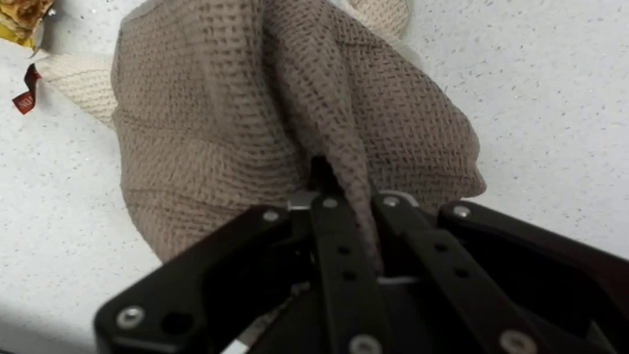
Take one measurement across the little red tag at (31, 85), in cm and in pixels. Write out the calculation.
Physical span ≈ 2.9 cm
Edge pixels: (19, 111), (38, 72)
Span in pixels = √((38 − 19)² + (111 − 72)²) = 43 px
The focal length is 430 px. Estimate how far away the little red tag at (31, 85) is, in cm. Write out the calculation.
Depth = focal length × physical span / span in pixels = 430 × 2.9 / 43 = 29.0 cm
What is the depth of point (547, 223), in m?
0.377
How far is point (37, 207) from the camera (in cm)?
36.2
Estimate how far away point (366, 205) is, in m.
0.128
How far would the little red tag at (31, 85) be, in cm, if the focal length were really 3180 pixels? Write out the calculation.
Depth = focal length × physical span / span in pixels = 3180 × 2.9 / 43 = 214.5 cm
